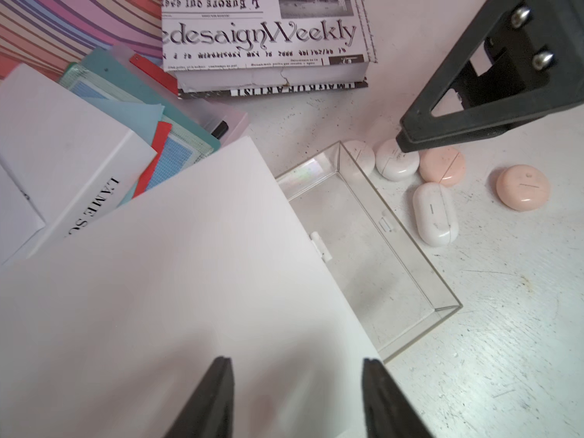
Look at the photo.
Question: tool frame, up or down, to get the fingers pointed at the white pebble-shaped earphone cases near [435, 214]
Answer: down

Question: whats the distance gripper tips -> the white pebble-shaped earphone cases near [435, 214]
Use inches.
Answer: 8.8 in

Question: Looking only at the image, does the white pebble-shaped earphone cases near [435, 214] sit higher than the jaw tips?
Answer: yes

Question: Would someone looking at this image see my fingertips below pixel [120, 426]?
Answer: no

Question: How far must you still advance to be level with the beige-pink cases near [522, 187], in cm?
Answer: 19.7 cm

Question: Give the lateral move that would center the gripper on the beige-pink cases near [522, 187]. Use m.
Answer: 0.223 m right

